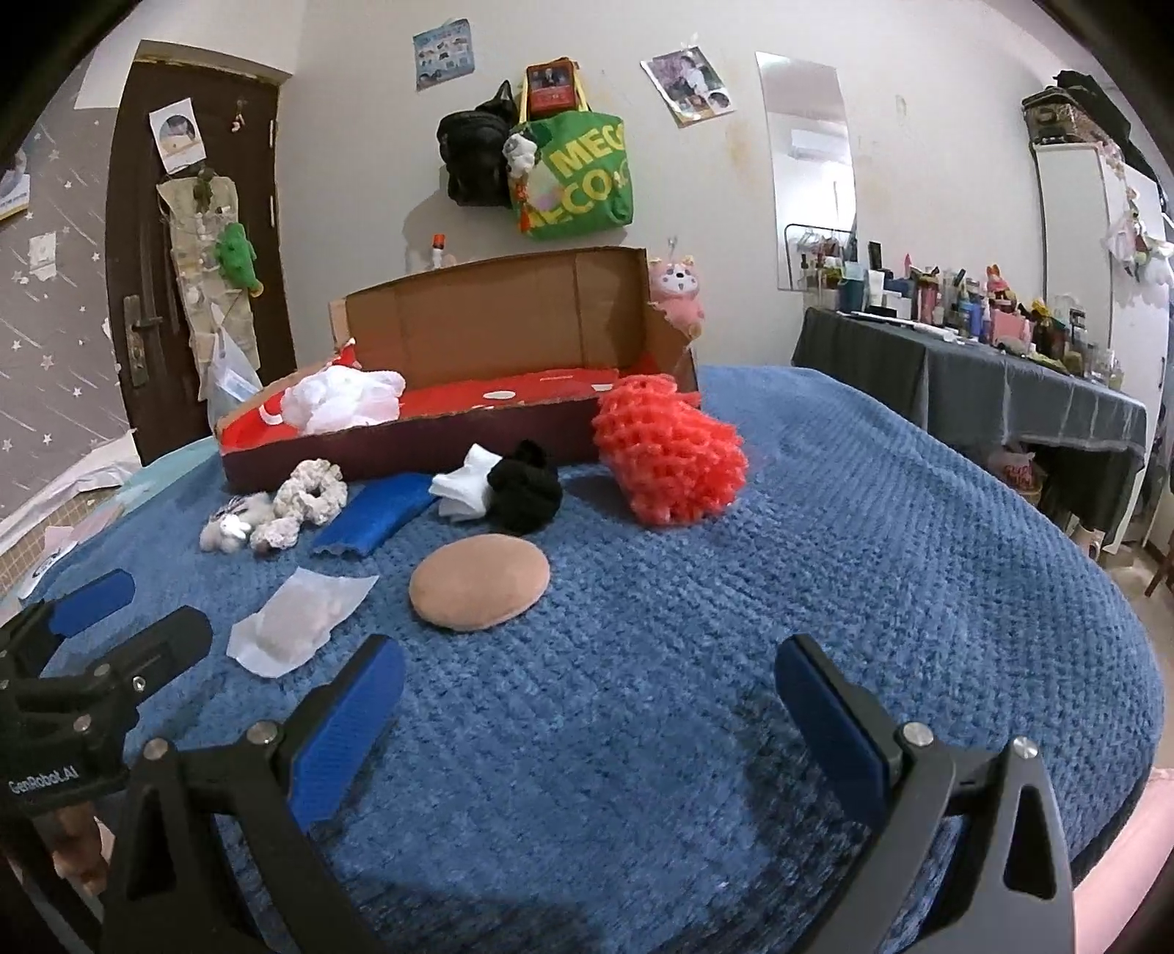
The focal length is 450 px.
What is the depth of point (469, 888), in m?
0.070
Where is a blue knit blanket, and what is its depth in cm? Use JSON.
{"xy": [593, 773], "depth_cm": 9.8}
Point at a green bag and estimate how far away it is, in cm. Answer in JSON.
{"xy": [577, 190], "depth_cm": 98.0}
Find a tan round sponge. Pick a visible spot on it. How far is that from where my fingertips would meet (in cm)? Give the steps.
Where the fingertips would meet: pixel (591, 633), depth ≈ 12.9 cm
Tan round sponge: pixel (478, 581), depth ≈ 15.8 cm
Ahead = object depth − fingertip depth = 15.8 − 12.9 = 2.9 cm
Right of the fingertips ≈ -4.1 cm
Down from the fingertips ≈ -1.0 cm
Distance = √(ahead² + right² + down²) = √(2.9² + (-4.1)² + (-1.0)²) = 5.1 cm
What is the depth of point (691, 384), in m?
0.237
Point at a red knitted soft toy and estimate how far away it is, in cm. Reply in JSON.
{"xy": [679, 465], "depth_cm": 18.1}
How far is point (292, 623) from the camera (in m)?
0.144
